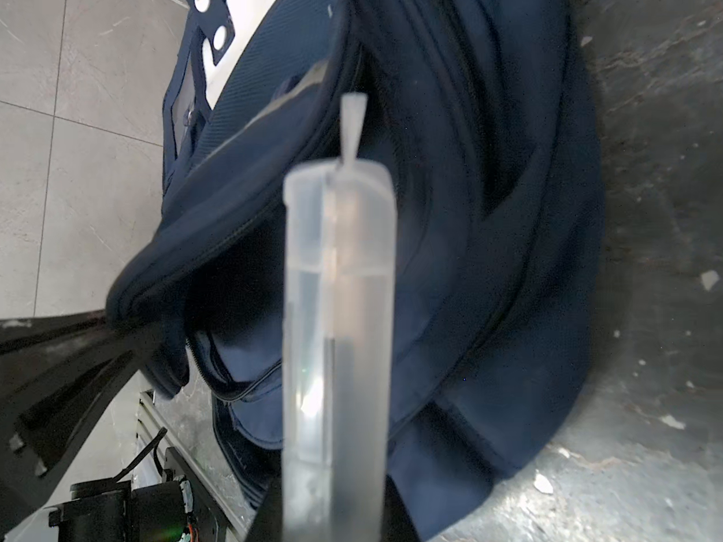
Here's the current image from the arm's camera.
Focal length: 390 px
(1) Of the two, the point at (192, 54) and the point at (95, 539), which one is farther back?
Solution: The point at (95, 539).
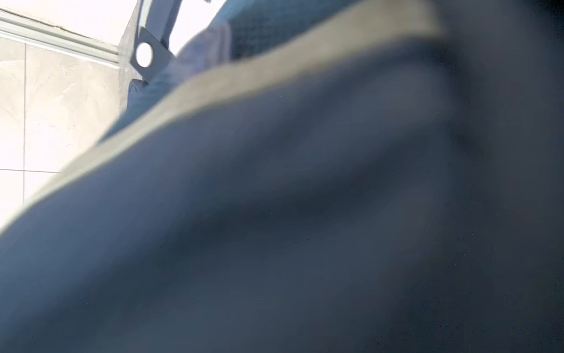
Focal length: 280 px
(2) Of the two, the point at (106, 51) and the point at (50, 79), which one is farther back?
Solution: The point at (106, 51).
